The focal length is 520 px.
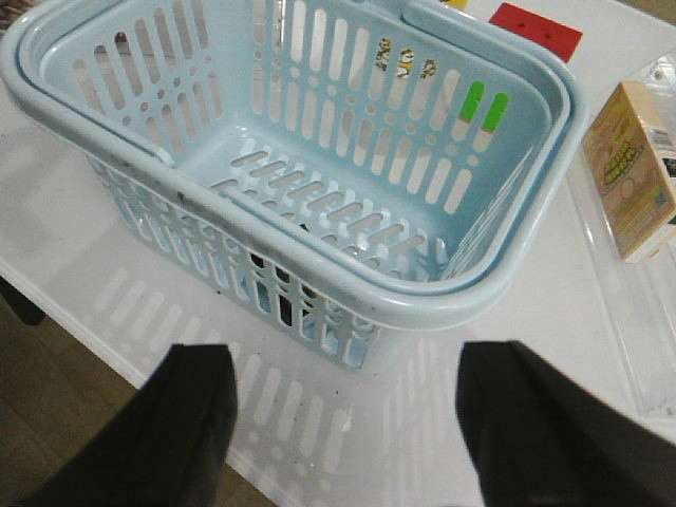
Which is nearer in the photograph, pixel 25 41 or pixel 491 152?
pixel 25 41

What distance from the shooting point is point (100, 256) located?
43.7 cm

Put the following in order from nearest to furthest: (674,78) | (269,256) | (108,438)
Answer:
(108,438), (269,256), (674,78)

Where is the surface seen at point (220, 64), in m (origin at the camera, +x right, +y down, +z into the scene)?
(-0.100, -0.154, 0.457)

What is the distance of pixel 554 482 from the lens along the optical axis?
0.071 metres

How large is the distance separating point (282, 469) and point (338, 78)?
0.990ft

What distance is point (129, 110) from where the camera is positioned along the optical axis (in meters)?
0.391

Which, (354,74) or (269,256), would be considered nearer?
(269,256)

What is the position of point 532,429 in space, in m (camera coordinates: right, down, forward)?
(0.030, 0.029, 0.081)

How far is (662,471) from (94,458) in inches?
3.01

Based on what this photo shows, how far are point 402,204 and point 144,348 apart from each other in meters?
0.252

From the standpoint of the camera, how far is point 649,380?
425 millimetres

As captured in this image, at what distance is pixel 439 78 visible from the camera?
0.379 meters

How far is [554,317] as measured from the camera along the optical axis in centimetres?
44.9

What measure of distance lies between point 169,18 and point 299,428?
1.026 ft

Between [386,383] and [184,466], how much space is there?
0.340m

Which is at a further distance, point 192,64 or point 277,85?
point 277,85

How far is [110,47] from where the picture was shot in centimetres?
34.9

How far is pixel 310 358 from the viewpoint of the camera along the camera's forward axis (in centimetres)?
40.4

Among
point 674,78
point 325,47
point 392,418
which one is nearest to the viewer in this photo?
point 392,418

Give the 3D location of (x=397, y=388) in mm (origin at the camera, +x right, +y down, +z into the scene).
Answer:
(48, 113, 399)

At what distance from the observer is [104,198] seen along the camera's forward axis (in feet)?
1.541

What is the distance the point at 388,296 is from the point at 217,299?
0.231 metres
